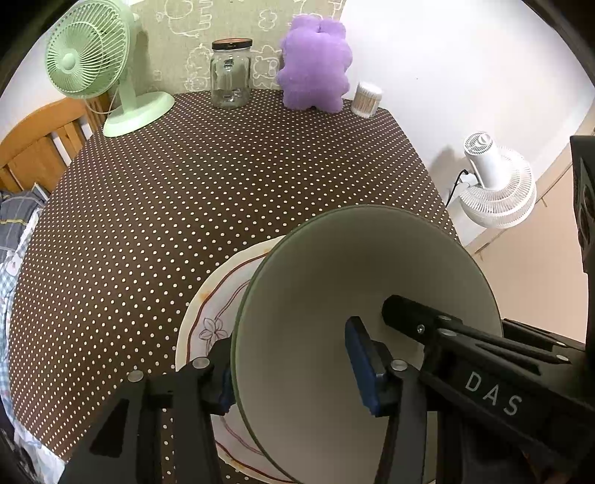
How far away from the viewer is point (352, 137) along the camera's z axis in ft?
1.21

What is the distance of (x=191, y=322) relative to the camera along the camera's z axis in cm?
14.3

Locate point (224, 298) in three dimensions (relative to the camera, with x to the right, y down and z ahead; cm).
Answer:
(-5.0, 3.8, 14.7)

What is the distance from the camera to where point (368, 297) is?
0.398 ft

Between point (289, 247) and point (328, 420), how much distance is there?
8.7cm

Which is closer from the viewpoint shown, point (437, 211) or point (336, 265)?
point (336, 265)

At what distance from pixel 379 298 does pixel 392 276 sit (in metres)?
0.01

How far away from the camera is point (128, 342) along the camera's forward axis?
157 mm

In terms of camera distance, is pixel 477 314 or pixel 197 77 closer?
pixel 477 314

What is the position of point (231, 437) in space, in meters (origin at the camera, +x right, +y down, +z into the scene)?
(-0.042, 0.120, 0.099)

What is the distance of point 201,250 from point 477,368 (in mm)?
232

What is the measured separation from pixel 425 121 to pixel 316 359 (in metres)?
0.69

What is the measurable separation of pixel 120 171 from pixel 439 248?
396 millimetres

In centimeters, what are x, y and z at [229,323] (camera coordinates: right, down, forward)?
(-4.7, 5.5, 14.5)

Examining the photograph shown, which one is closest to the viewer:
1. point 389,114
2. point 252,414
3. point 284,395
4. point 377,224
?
point 252,414

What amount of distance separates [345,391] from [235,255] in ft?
0.41

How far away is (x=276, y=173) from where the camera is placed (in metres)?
0.29

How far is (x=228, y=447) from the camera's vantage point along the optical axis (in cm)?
9.4

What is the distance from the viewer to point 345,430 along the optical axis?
85mm

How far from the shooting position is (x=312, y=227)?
9.2 centimetres

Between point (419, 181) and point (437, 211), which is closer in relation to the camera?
point (437, 211)

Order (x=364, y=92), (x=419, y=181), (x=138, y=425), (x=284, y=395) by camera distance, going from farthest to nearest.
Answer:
(x=364, y=92) → (x=419, y=181) → (x=284, y=395) → (x=138, y=425)

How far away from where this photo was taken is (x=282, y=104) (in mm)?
404
